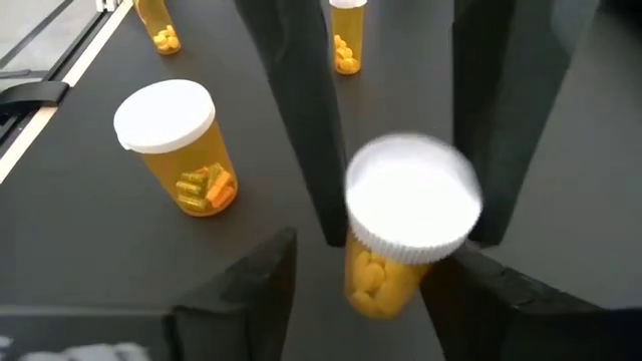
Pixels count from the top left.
Find the true width of the orange white-capped medicine bottle at <166, 125>. In metres, please. A rough figure will do. Answer: 0.04 m
I'd like the distance from the camera to the orange white-capped medicine bottle at <166, 125>. In metres, please. A rough figure will do. Answer: 0.15 m
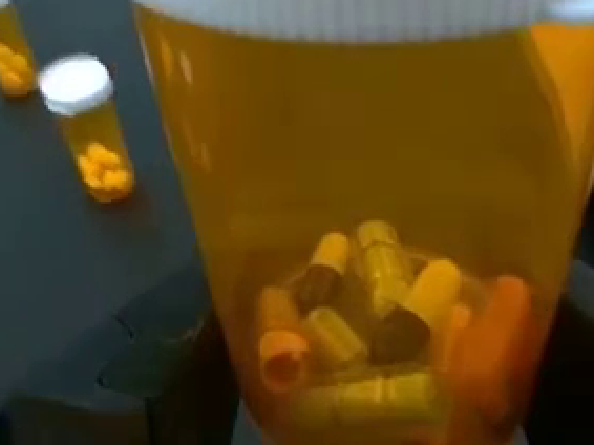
Find the true width of the small bottle at <74, 80>. In metres, please. A rough figure will do. Answer: 0.02 m
I'd like the distance from the camera to the small bottle at <74, 80>. In metres, please. A rough figure will do. Answer: 0.27 m
